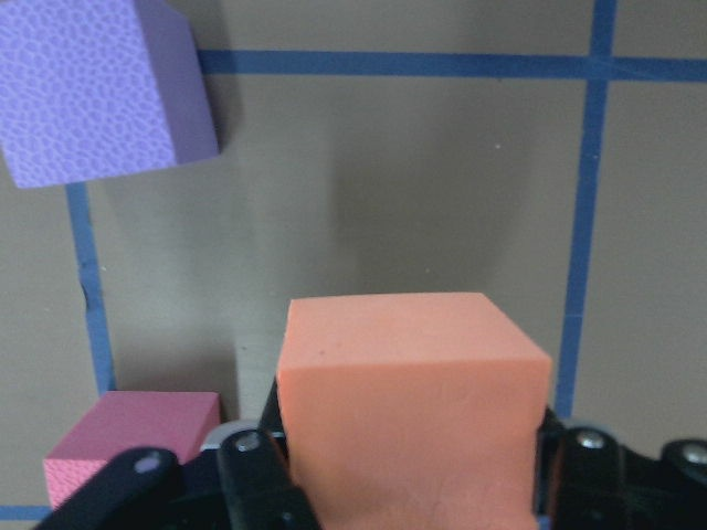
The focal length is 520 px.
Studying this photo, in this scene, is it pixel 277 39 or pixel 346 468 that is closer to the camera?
pixel 346 468

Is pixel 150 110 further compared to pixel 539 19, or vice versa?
pixel 539 19

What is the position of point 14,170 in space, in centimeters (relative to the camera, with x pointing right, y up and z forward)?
(-12.0, 3.2, 17.7)

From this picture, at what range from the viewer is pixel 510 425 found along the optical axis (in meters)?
0.12

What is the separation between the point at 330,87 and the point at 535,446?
0.17 m

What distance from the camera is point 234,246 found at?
250 mm

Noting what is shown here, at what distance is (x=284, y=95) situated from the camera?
231 mm

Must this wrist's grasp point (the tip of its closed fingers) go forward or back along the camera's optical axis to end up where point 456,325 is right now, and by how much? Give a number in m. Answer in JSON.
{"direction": "back", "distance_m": 0.029}

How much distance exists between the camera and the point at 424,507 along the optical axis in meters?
0.12

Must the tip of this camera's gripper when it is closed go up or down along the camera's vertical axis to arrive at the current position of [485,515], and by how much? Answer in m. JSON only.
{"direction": "down", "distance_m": 0.020}

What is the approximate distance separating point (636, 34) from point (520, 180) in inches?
3.06

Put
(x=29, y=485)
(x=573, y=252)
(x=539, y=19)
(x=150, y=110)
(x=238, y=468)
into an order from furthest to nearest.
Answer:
(x=29, y=485) > (x=573, y=252) > (x=539, y=19) > (x=150, y=110) > (x=238, y=468)

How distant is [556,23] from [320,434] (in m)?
0.20

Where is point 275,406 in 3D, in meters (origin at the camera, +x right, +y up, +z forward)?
(-0.021, -0.035, 0.125)

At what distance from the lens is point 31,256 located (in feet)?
0.82

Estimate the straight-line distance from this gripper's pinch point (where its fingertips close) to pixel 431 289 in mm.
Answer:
102

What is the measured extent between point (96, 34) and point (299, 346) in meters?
0.12

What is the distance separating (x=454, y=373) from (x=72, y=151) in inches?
5.84

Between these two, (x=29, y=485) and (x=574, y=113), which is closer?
(x=574, y=113)

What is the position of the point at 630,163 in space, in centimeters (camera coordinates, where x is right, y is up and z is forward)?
(12.4, 4.6, 23.8)

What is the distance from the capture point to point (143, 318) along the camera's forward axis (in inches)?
10.20

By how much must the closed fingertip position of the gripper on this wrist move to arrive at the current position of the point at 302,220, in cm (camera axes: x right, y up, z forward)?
(-4.0, 5.9, 8.7)

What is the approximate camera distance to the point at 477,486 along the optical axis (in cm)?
11.8

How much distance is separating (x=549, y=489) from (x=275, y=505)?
44 mm

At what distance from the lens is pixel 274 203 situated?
244 mm

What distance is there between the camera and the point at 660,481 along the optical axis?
0.10 m

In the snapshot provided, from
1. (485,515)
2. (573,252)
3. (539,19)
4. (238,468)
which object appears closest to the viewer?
(238,468)
